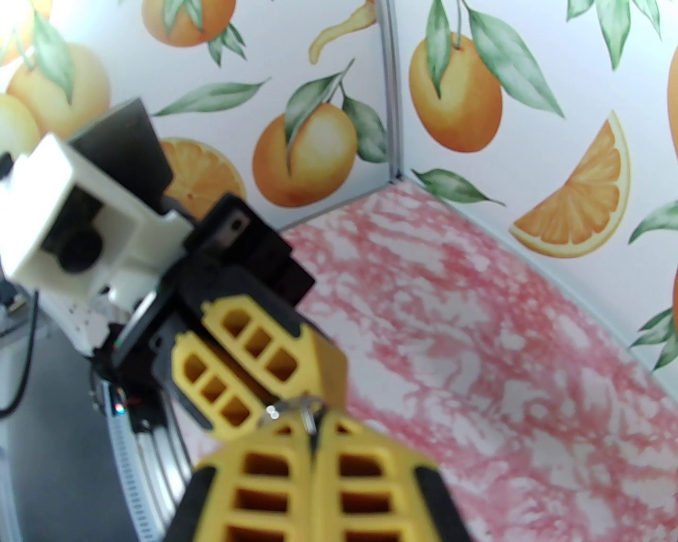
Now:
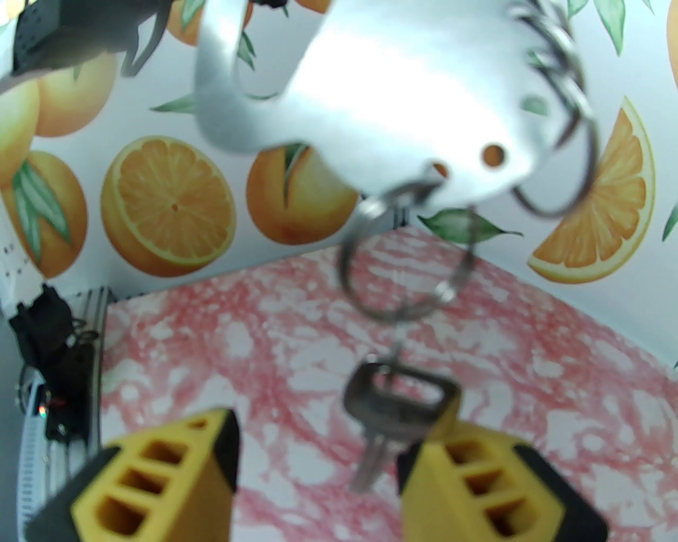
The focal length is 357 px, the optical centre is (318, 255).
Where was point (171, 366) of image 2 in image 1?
hidden
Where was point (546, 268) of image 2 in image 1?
[525, 237]
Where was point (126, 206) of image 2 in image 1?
hidden
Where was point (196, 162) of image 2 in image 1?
[203, 154]
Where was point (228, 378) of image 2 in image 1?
hidden
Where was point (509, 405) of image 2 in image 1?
[476, 374]
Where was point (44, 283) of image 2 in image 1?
[109, 323]
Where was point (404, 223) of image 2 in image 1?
[399, 175]
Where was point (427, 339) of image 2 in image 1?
[416, 311]
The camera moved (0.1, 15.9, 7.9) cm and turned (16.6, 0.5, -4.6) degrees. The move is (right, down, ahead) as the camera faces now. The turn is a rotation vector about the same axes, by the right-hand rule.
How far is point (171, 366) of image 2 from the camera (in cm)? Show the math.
Same point in image 1: hidden, so can't triangulate
Depth by eye ≈ 42.9 cm
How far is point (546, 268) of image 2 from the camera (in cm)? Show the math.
Same point in image 1: (525, 237)
Lens distortion: too large to triangulate
Depth by eye ≈ 54.2 cm
